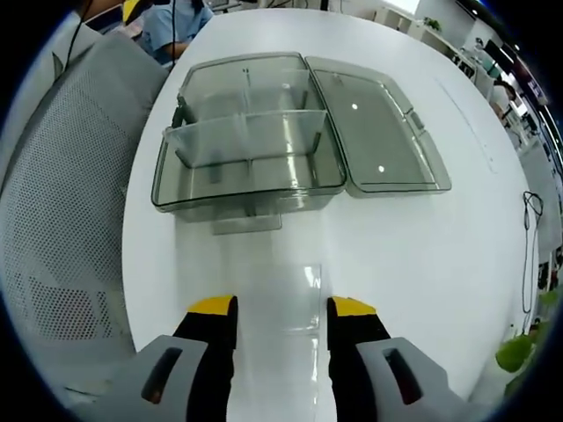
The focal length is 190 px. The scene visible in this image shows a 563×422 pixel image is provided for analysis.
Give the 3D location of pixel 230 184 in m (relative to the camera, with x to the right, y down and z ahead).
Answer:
(-0.042, -0.025, 0.144)

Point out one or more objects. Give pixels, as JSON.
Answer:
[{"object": "clear short divider", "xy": [310, 279]}]

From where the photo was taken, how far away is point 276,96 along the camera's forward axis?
0.174 metres

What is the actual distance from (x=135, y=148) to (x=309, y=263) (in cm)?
24.7

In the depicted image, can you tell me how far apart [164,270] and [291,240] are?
10.6 centimetres

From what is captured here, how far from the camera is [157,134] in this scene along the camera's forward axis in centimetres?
16.3

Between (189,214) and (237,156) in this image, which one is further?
(237,156)

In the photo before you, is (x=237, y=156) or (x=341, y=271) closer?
(x=341, y=271)

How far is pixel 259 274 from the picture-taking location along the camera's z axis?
12.8cm

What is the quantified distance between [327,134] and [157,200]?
0.386ft

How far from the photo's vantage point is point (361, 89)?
0.499ft

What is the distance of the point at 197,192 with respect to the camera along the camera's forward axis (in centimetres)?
14.2

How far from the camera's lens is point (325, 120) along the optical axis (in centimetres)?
11.7

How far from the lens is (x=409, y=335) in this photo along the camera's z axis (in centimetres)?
11.1

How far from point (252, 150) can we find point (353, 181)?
8.6 centimetres

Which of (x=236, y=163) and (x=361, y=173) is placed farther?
(x=236, y=163)

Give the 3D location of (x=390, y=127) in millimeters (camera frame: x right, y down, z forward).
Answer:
(103, -84, 141)

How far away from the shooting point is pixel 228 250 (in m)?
0.132
